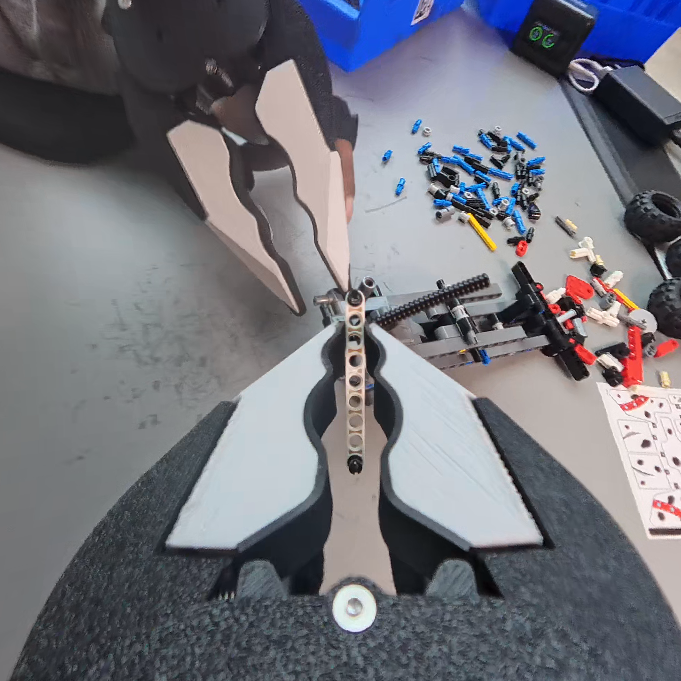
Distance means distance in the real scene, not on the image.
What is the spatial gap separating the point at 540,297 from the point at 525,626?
0.281m

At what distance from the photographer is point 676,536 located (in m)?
0.225

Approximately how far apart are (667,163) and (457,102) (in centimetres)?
27.2

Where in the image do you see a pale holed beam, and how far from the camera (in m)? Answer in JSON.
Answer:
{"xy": [354, 382], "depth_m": 0.146}

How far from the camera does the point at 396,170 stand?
0.340 metres

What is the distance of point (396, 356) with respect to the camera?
4.42 inches

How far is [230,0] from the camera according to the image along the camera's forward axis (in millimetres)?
172

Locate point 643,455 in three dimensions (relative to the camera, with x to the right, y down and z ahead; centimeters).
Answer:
(21.3, 8.1, 25.0)

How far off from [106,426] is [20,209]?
155 millimetres

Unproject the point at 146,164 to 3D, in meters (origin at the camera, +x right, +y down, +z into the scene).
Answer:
(-0.137, -0.124, 0.286)

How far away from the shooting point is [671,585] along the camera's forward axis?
0.688ft

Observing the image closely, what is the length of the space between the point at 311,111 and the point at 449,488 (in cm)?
17.4

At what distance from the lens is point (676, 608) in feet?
0.669

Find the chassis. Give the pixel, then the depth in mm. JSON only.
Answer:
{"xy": [468, 323], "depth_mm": 213}

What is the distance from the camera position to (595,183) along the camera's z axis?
15.58 inches

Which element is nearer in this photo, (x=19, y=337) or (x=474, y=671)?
(x=474, y=671)

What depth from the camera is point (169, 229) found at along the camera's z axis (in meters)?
0.264
